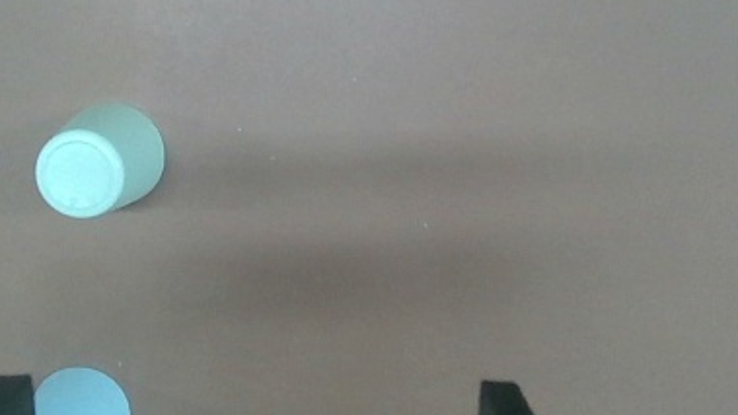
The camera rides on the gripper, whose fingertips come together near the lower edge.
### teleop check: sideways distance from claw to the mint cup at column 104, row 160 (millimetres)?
Best guess: 117 millimetres left.

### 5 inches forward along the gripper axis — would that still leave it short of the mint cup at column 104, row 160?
yes

